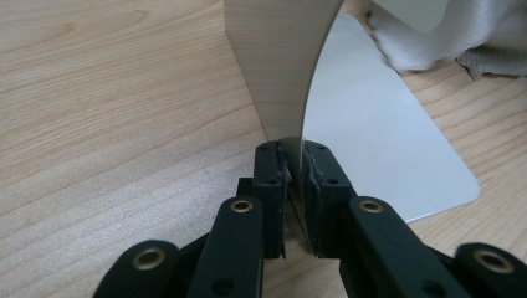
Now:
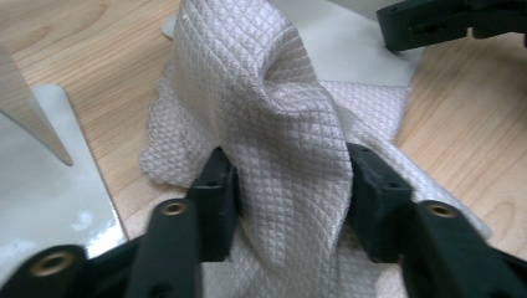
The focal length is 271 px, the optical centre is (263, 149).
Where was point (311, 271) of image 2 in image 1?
out of view
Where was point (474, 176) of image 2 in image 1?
out of view
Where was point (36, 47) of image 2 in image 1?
out of view
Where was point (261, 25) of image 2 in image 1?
out of view
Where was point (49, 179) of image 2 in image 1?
[350, 60]
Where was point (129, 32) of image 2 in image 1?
out of view
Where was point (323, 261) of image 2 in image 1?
out of view
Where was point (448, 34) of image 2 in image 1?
moved
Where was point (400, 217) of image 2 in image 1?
on the gripper
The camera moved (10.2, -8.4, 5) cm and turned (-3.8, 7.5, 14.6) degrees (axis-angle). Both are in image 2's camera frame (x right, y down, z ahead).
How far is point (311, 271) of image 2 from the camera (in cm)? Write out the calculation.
In image 1: out of view, so can't triangulate
Depth ≈ 7.6 cm
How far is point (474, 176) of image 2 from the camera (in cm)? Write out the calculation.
In image 1: out of view, so can't triangulate
Depth ≈ 12.1 cm
